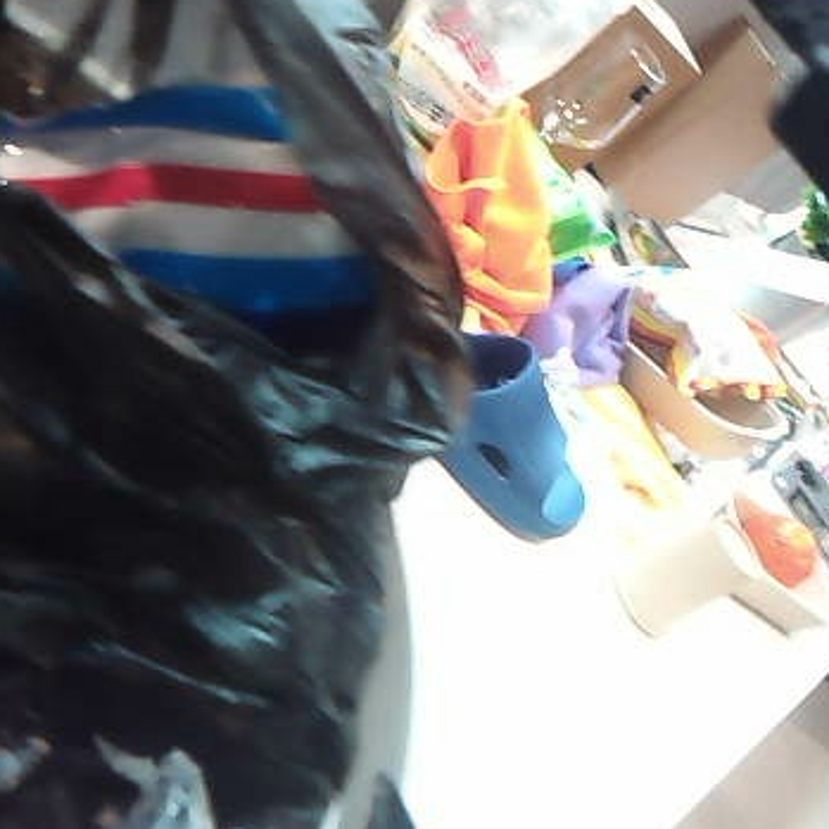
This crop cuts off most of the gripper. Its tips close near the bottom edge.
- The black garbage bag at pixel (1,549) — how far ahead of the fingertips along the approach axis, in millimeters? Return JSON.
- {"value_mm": 58}
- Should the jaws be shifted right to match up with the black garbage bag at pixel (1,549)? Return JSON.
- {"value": false}
